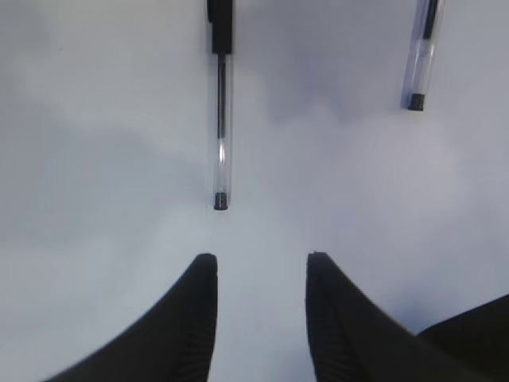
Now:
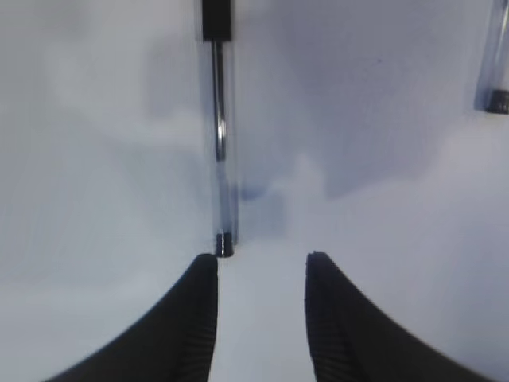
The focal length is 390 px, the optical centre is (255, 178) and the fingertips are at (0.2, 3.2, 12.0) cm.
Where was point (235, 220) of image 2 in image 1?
[229, 183]
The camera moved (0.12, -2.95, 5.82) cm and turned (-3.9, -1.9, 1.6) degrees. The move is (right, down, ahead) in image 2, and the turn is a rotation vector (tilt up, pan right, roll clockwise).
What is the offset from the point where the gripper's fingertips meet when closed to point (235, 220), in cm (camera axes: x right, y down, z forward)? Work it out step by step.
Match in image 1: (229, 183)
Lens distortion: small
With the camera's turn undone = (229, 183) rotated by (3.9, 1.9, -1.6) degrees = (242, 157)
Parallax in y = 157 - 220 = -63 px
Pixels from centre = 157 - 178 = -21 px
Depth = (focal length · move down - pixels from centre · move ahead) / parallax = (390 · (-2.95) - (-21) · 5.82) / (-63) = (-1150.5 - (-122.22)) / (-63) = -1028.28 / (-63) = 16.3 cm
Right of the camera = (x - centre x) · depth / focal length = (235 - 255) · 16.3 / 390 = -0.8 cm
Down from the camera = (y - centre y) · depth / focal length = (220 - 178) · 16.3 / 390 = 1.8 cm
Offset = (right, down, depth) - fingertips = (-0.8, 1.8, 16.3) - (0.2, 3.2, 12.0) = (-1.0, -1.4, 4.3) cm
Would the fingertips close on that exact spot? no
